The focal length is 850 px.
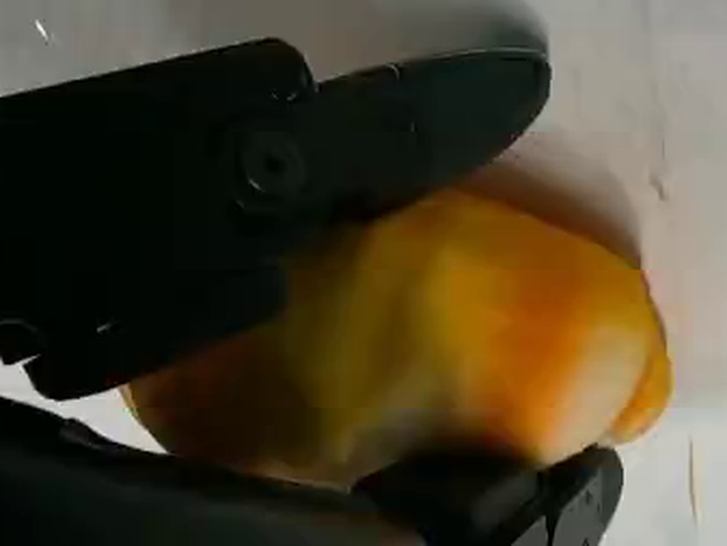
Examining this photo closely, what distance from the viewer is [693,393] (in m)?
0.172

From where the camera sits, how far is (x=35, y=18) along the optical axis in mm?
162

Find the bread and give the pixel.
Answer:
(454, 339)

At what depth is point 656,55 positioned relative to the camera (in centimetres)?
11.8

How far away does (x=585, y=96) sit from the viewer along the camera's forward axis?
12.8 cm

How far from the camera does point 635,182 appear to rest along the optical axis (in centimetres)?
13.6

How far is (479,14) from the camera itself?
0.125 meters

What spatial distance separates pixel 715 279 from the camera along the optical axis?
0.145m

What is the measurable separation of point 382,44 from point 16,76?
0.083 m

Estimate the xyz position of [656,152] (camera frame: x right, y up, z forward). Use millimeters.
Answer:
(46, 19, 130)

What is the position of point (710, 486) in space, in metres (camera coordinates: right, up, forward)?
(0.086, -0.053, 0.199)

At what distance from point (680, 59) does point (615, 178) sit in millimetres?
25

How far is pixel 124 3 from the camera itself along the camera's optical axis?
0.494 ft

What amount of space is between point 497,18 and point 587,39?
13mm
